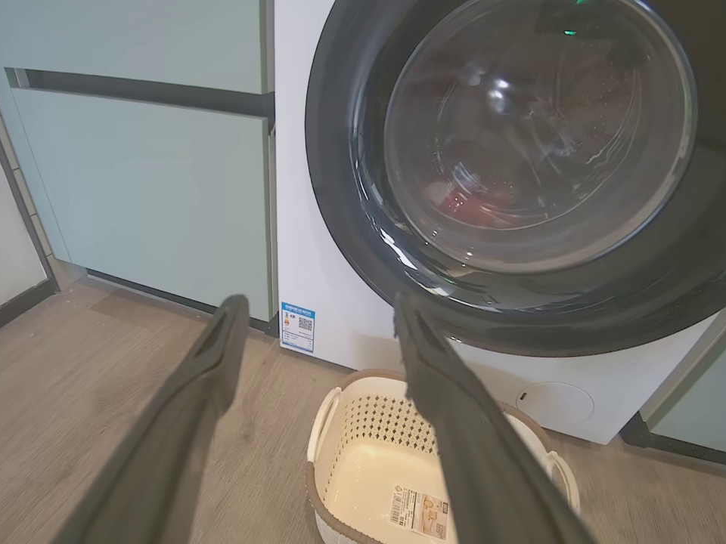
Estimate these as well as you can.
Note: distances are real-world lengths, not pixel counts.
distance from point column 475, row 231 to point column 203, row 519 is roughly 55.1 cm
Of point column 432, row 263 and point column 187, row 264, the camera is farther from point column 187, row 264.
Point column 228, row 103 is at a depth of 49.9 cm.
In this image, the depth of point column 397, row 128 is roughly 46.2 cm.
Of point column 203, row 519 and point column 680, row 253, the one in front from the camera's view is point column 680, row 253.
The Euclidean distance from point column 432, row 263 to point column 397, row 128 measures 18.4 cm.
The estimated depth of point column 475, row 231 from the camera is 51.1 cm.
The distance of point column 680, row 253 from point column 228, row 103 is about 57.1 cm.
